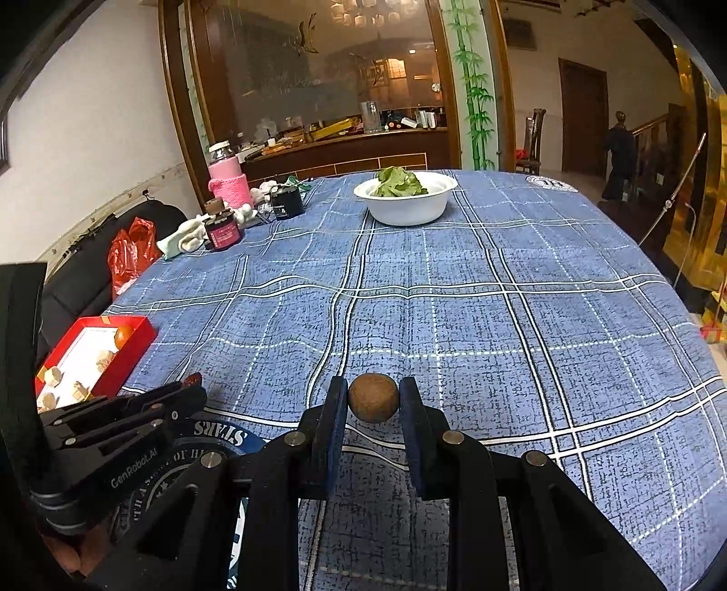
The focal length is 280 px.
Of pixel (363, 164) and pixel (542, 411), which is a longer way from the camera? Pixel (363, 164) is more distant.
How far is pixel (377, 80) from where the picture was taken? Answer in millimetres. Its depth is about 978 mm.
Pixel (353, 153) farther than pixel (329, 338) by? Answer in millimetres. It's 852 mm deeper.
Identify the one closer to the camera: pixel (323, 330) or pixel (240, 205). Looks like pixel (323, 330).
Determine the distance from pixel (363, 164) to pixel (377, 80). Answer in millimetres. About 461 mm apart.
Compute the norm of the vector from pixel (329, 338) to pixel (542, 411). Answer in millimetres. About 169 mm apart.
